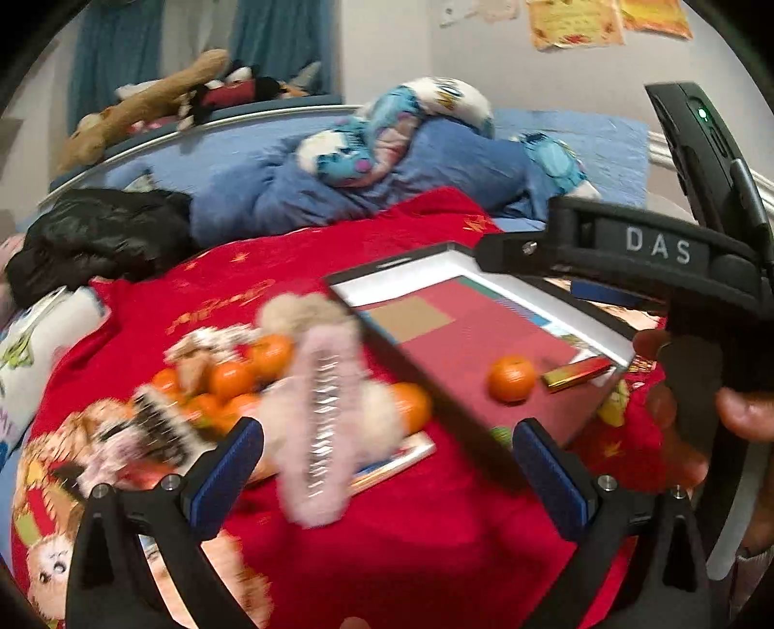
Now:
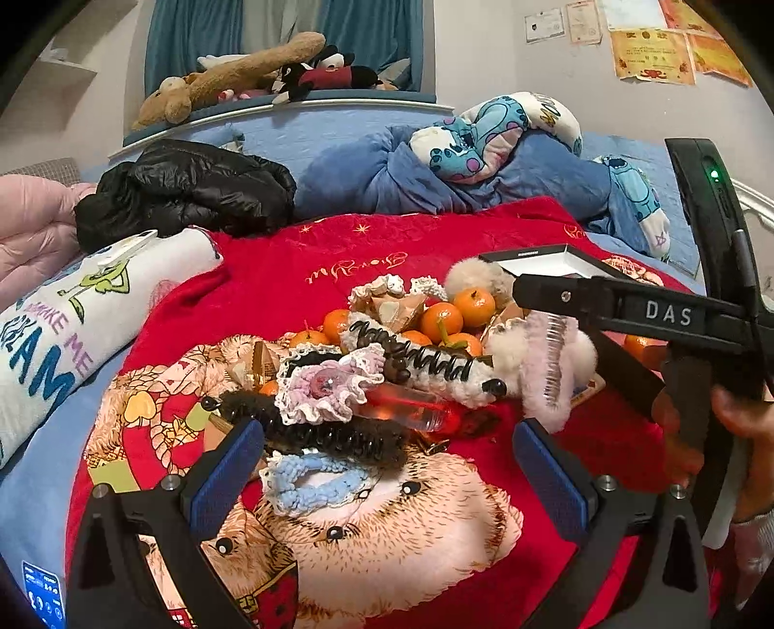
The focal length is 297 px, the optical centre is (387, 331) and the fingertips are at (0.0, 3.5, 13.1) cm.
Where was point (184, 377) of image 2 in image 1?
[60, 444]
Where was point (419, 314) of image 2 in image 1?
[204, 376]
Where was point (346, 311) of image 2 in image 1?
[170, 371]
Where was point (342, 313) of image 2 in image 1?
[165, 374]
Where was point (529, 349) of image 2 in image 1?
[287, 423]
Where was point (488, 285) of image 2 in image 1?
[291, 328]
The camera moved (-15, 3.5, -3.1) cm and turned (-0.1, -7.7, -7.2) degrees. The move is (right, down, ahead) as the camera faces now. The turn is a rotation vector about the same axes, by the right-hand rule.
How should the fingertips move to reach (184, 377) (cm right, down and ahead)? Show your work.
Same point in image 1: (60, 444)
Lens distortion: too large to triangulate
Depth by eye ≈ 21.2 cm
Right of the camera ≈ -17.8 cm
Down from the camera ≈ 3.9 cm
From the fingertips = (right, down, depth) − fingertips = (-17.8, 3.9, 21.2) − (0.0, 3.5, 13.1) = (-17.8, 0.4, 8.1) cm
Would the fingertips close on that exact spot? no
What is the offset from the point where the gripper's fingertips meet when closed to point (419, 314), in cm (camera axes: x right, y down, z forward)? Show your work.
Same point in image 1: (204, 376)
Lens distortion: too large to triangulate
Depth by eye ≈ 25.7 cm
Right of the camera = (x − centre x) × depth ÷ focal length = (419 − 387) × 25.7 ÷ 297 = 2.8 cm
Down from the camera = (y − centre y) × depth ÷ focal length = (314 − 331) × 25.7 ÷ 297 = -1.5 cm
From the fingertips = (right, down, depth) − fingertips = (2.8, -1.5, 25.7) − (0.0, 3.5, 13.1) = (2.8, -5.0, 12.6) cm
Would the fingertips close on that exact spot? no
